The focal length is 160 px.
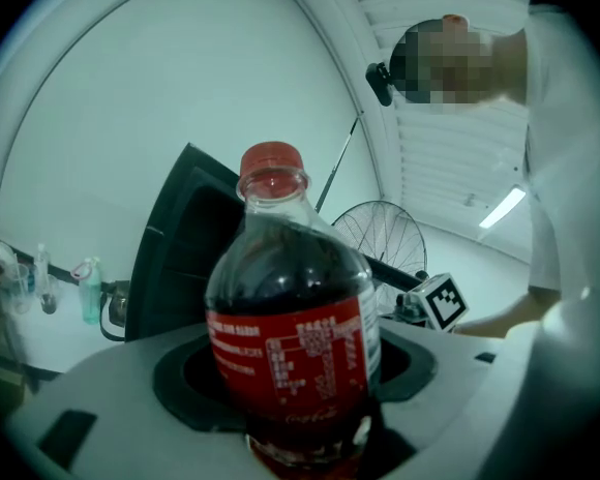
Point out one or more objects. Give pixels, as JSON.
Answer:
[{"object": "cola bottle", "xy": [290, 335]}]

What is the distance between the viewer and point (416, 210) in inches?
117.83

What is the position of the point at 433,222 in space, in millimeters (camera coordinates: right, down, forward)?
(2875, -359, 2753)

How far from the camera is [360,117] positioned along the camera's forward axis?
1.367 m

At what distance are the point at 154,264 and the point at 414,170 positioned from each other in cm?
303.3

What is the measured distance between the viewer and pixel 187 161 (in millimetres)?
143

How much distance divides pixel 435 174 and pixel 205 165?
116.53 inches

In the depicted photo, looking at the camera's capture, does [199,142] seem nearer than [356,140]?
Yes

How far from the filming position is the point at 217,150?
2.019 ft

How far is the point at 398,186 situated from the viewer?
2.540 m

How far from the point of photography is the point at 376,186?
7.657ft

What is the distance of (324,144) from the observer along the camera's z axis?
1134 mm

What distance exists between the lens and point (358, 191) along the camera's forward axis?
184.3cm

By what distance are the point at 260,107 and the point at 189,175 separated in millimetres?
830

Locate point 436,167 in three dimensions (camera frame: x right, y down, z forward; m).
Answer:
(2.015, -1.071, 1.755)

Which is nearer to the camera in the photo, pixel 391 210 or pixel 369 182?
pixel 391 210

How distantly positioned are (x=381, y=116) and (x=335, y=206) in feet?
3.827

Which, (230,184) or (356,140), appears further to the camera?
(356,140)
